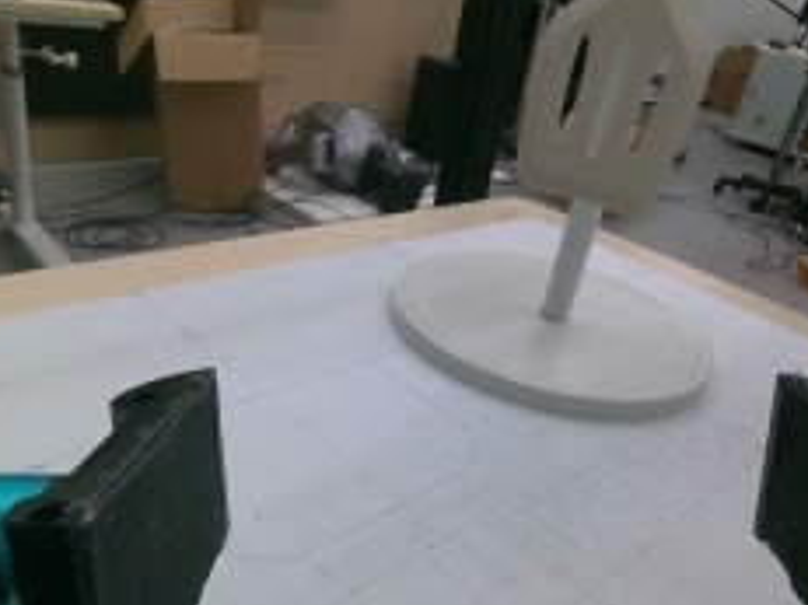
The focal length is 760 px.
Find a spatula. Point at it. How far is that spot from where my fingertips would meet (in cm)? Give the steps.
Where the fingertips would meet: pixel (484, 431), depth: about 11.4 cm
Spatula: pixel (603, 148), depth: about 42.6 cm
Forward = object depth - fingertip depth = 42.6 - 11.4 = 31.2 cm
Right of the fingertips: about 9.3 cm
Down from the fingertips: about -13.8 cm
Total distance = sqrt(forward^2 + right^2 + down^2) = sqrt(31.2^2 + 9.3^2 + (-13.8)^2) = 35.4 cm
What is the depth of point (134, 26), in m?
2.26
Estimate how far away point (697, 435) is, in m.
0.42
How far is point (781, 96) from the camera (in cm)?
402.9
